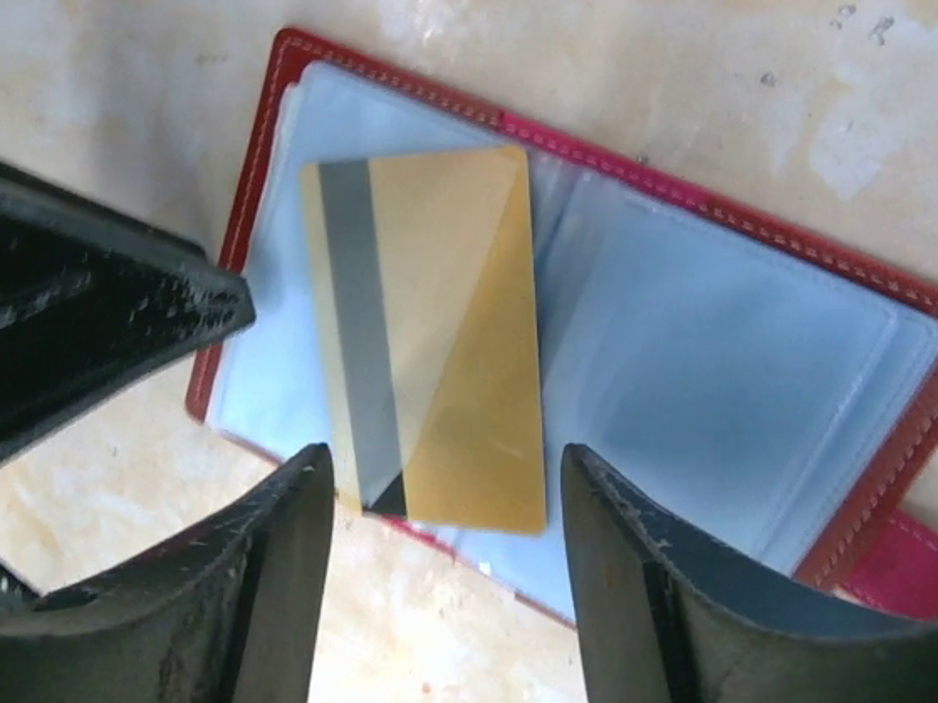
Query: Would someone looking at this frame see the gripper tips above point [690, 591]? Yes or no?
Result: Yes.
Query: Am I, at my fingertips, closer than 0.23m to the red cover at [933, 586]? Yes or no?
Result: Yes.
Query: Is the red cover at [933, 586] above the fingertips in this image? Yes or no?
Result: No.
